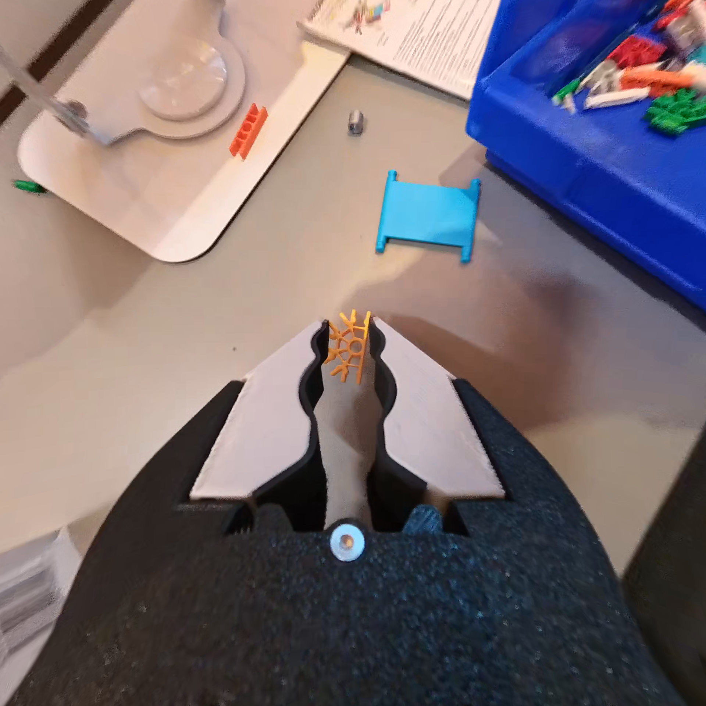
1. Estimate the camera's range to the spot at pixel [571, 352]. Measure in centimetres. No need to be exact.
17 centimetres.
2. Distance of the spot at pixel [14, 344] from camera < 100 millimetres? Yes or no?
No.
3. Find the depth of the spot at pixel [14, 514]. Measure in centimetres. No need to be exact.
18 centimetres.
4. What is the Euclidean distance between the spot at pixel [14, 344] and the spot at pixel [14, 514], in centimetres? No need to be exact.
11 centimetres.
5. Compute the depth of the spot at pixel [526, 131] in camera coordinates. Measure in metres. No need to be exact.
0.14 metres.
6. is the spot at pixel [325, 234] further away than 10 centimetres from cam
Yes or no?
Yes.
